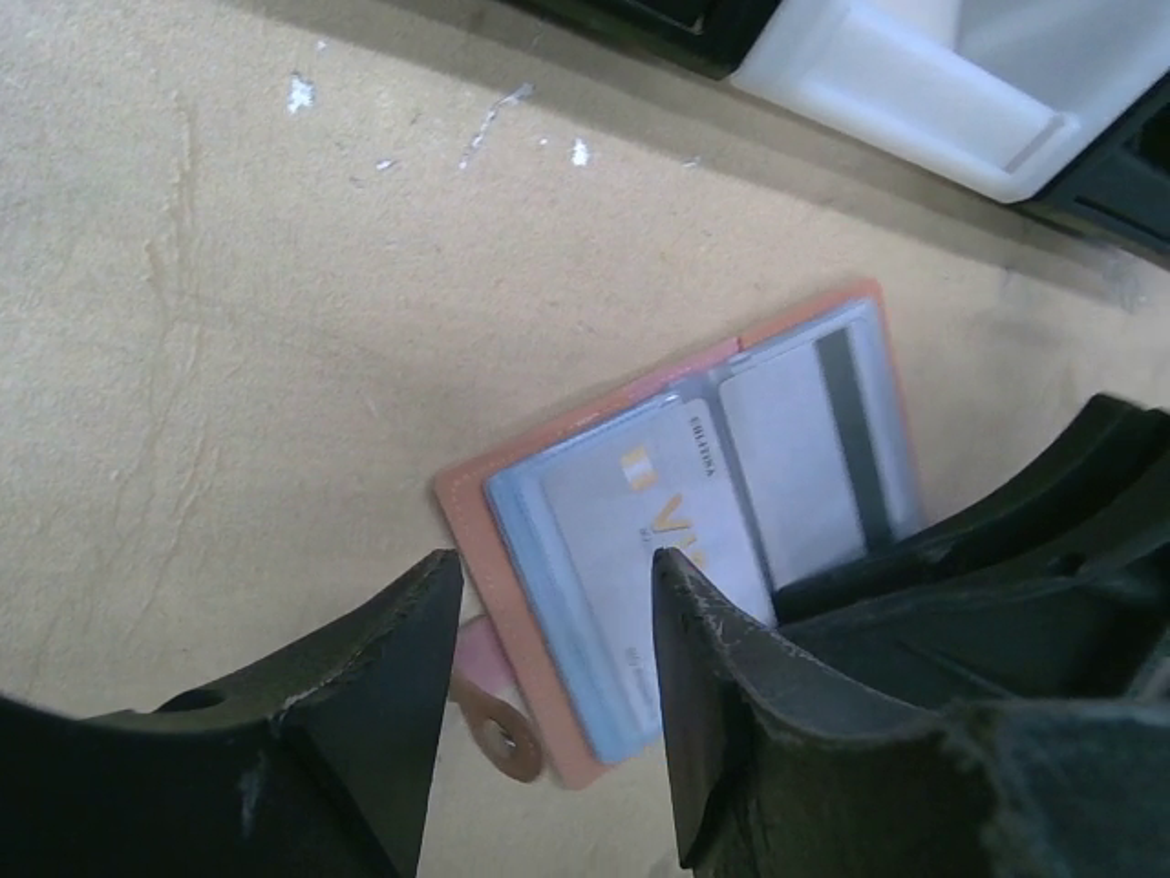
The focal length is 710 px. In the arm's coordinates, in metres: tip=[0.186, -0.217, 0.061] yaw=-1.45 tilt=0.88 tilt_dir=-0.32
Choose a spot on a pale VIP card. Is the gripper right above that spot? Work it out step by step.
Pale VIP card: at (648, 489)
Where the gripper would land: (481, 529)
Error right in the picture ≈ 0.046 m
Error up in the picture ≈ 0.008 m
Picture right, in the arm's axes = (cos(yaw), sin(yaw)) = (cos(-1.45), sin(-1.45)) = (0.121, -0.993)
Picture up, in the arm's axes = (-sin(yaw), cos(yaw)) = (0.993, 0.121)
Move = error right * picture right + error up * picture up = 0.046 * (0.121, -0.993) + 0.008 * (0.993, 0.121) = (0.014, -0.045) m
New position = tip + move = (0.186, -0.217) + (0.014, -0.045) = (0.200, -0.262) m
Length of the move = sqrt(0.014^2 + (-0.045)^2) = 0.047 m
Lined up (within 0.02 m)? 0.047 >= 0.02, so no
